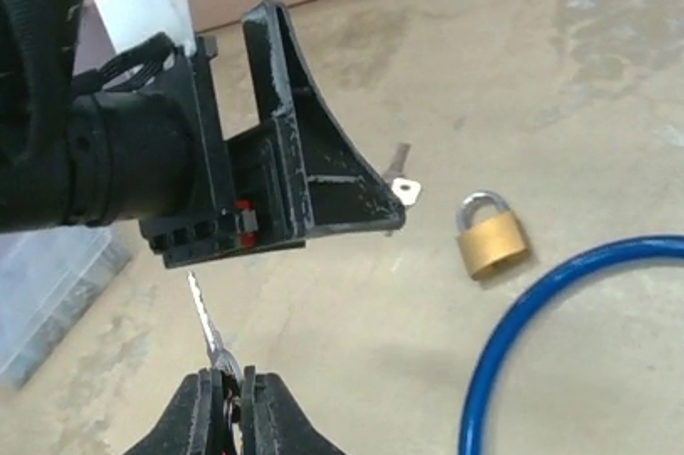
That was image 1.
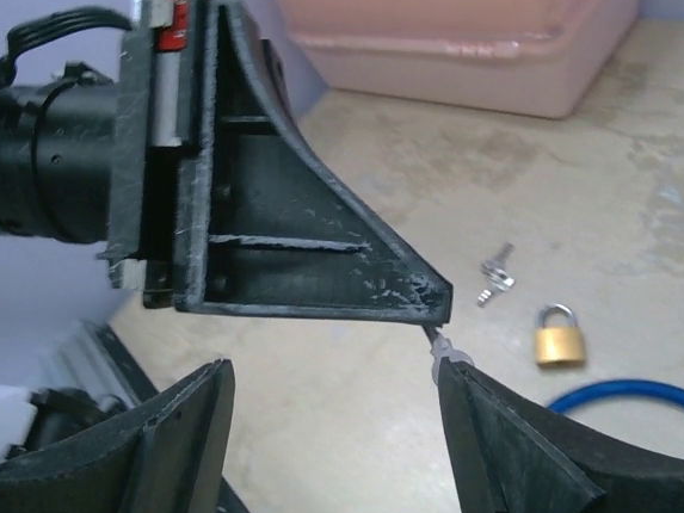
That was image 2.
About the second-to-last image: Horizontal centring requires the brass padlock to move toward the left.
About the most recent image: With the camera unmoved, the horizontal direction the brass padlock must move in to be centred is left.
